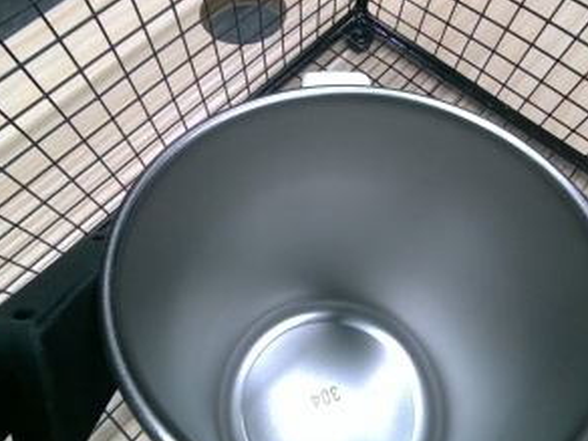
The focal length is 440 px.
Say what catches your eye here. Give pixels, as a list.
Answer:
- steel cup (365, 282)

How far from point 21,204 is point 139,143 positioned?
0.219 ft

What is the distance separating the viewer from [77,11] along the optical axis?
10.90 inches

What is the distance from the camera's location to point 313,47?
0.795 feet

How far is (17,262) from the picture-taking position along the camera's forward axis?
8.63 inches

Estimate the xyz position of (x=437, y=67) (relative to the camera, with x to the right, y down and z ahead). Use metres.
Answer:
(0.080, -0.085, 0.240)

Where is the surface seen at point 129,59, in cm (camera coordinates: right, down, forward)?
(-9.6, -9.4, 25.8)

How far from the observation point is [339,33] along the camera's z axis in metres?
0.247

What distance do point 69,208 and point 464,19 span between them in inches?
9.95

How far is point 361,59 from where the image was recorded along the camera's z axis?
0.808 ft

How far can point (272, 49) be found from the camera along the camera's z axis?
0.832ft

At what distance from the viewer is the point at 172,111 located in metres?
0.243

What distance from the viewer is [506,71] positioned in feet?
0.820
